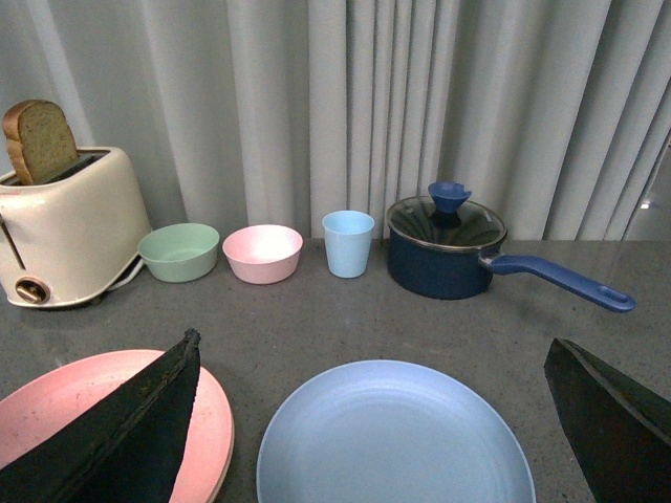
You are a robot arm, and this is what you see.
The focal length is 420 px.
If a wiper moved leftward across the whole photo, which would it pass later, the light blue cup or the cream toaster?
the cream toaster
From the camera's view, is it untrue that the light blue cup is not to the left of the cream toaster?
no
